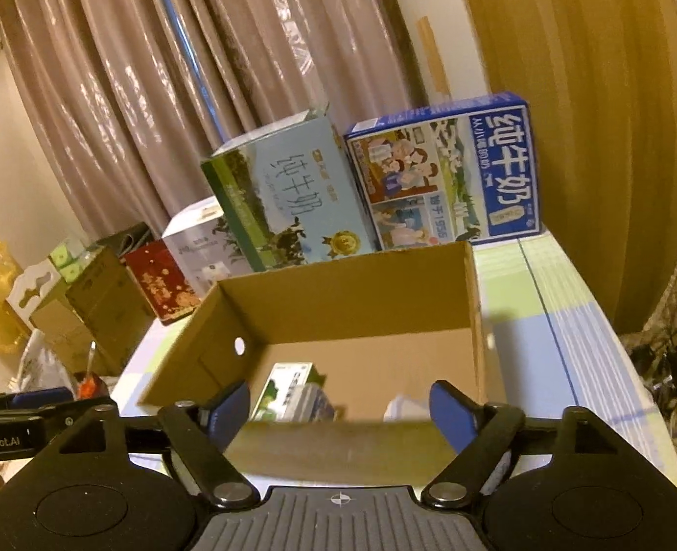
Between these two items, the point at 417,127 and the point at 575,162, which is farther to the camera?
the point at 575,162

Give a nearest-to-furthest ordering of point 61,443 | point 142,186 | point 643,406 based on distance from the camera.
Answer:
1. point 61,443
2. point 643,406
3. point 142,186

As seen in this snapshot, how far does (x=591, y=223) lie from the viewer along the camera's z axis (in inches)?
24.54

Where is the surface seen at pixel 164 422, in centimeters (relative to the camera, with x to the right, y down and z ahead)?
(-4.4, 3.7, 8.0)

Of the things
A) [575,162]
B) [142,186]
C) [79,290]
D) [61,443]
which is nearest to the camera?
[61,443]

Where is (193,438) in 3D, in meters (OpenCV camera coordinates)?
(-0.034, 0.037, 0.074)

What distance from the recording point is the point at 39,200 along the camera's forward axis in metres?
1.51

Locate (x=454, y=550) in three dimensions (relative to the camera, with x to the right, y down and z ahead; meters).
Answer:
(0.017, 0.040, 0.041)

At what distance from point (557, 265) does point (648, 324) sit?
489 mm

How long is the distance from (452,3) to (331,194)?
1.399ft

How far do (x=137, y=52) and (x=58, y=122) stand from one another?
2.091ft

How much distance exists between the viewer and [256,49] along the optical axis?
1.19 meters

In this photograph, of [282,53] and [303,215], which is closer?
[303,215]

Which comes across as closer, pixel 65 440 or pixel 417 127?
pixel 65 440

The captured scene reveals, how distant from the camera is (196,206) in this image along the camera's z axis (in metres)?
0.64

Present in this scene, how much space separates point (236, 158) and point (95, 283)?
100.9 cm

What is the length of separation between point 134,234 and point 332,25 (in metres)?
1.21

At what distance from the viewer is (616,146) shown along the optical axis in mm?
527

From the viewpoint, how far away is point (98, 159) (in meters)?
1.48

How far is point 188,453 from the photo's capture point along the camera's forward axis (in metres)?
0.07

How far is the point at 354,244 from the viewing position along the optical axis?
1.886 feet

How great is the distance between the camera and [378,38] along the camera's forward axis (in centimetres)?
114.6

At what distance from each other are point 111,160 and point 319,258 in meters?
1.42
